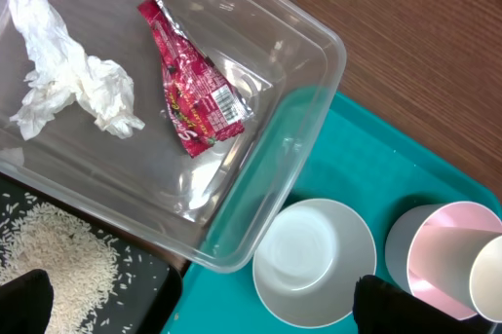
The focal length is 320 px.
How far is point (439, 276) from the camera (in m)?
0.295
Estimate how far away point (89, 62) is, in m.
0.242
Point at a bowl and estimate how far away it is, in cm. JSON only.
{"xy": [315, 256], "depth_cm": 33.2}
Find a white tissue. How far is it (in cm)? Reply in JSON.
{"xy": [72, 77], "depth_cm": 23.9}
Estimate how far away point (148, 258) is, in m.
0.310
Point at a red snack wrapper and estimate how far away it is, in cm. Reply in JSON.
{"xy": [207, 107], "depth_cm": 28.3}
